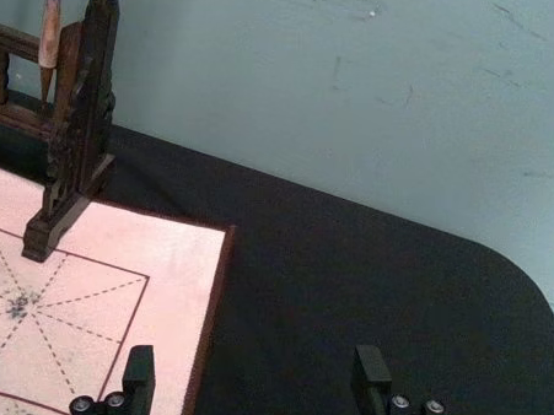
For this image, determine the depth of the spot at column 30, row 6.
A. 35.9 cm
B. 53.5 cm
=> A
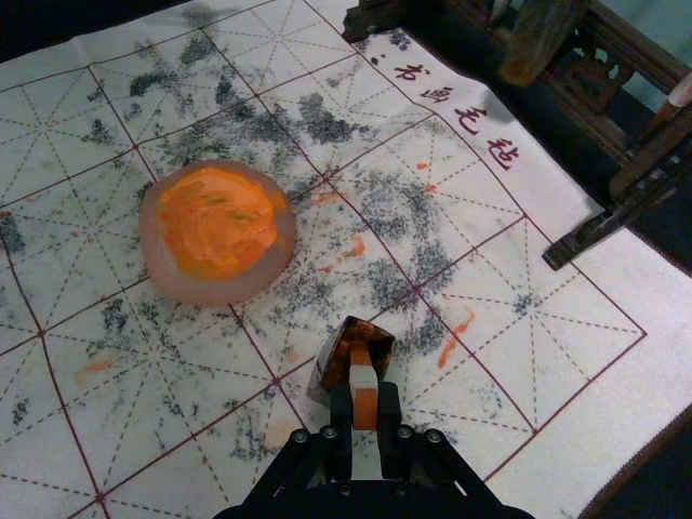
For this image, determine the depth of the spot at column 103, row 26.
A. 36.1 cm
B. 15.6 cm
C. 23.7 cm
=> A
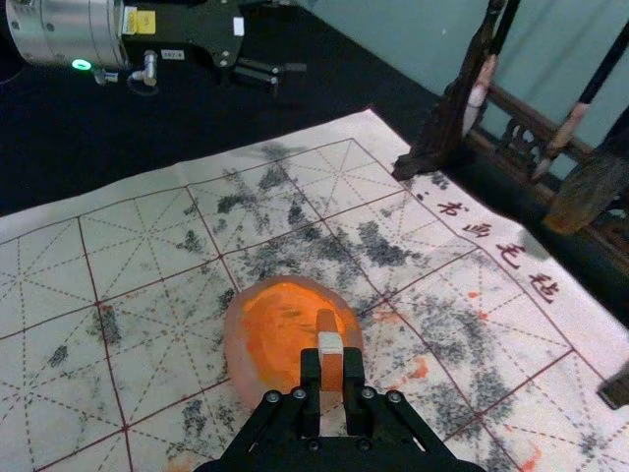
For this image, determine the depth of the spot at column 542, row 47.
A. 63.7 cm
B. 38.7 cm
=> B
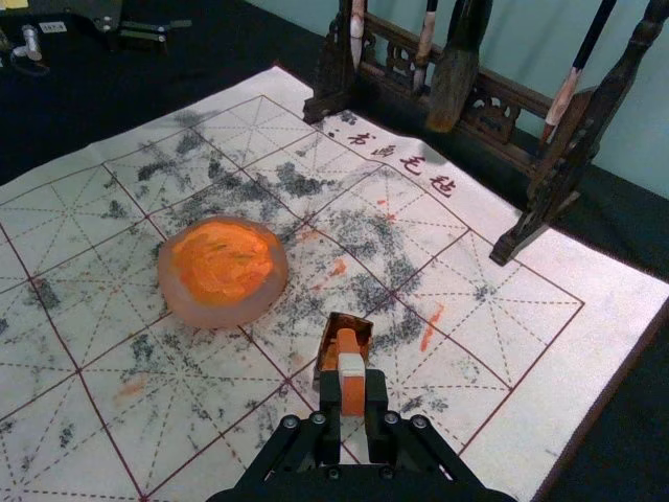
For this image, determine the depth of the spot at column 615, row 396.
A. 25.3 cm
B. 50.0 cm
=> A
